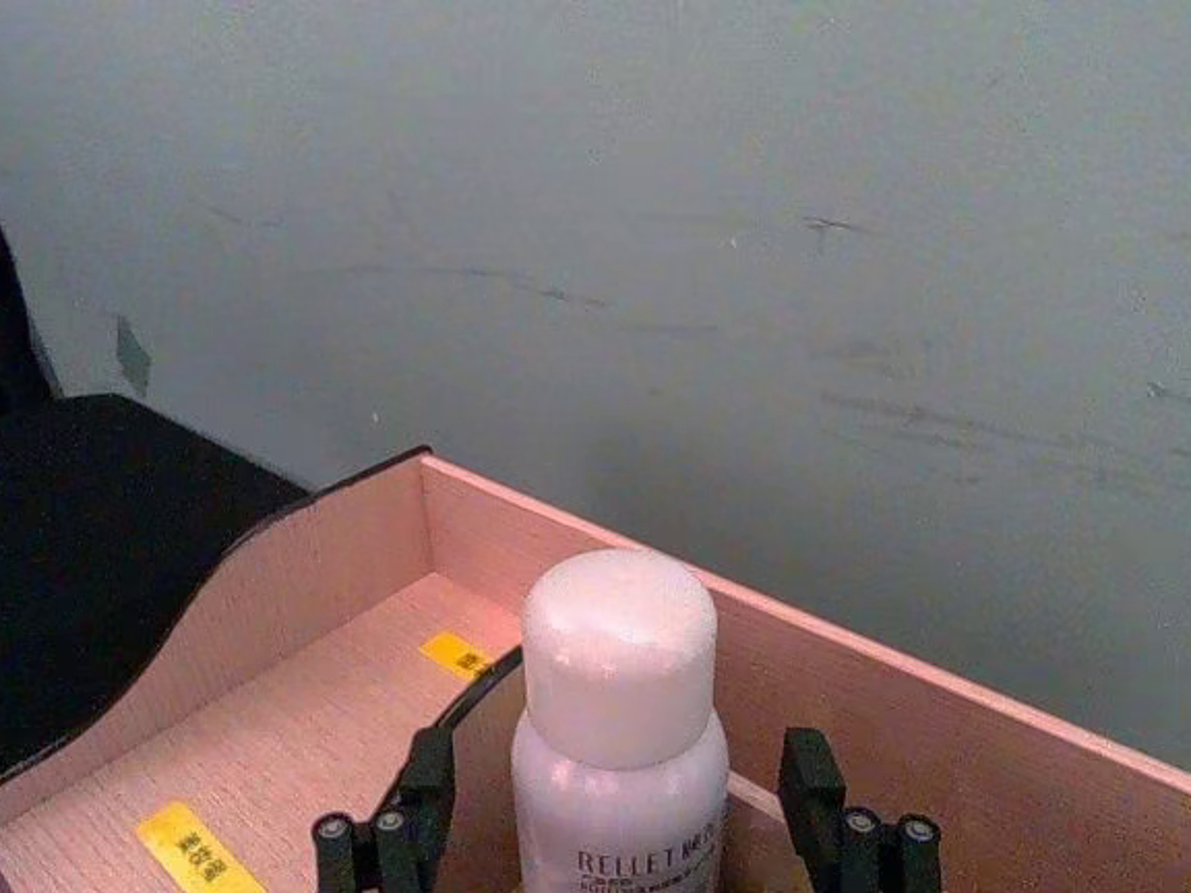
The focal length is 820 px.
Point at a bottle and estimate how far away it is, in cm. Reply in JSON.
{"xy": [619, 745], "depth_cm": 14.3}
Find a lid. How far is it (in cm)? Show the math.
Position in the image: (619, 625)
Edges: (620, 550), (620, 767)
Apparent span = 767 − 550 = 217 px
True span ≈ 4.0 cm
Depth = focal length × true span ÷ apparent span = 820 × 4.0 ÷ 217 = 15.1 cm
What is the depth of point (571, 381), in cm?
37.8
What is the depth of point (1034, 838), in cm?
20.2
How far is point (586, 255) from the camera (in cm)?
34.2
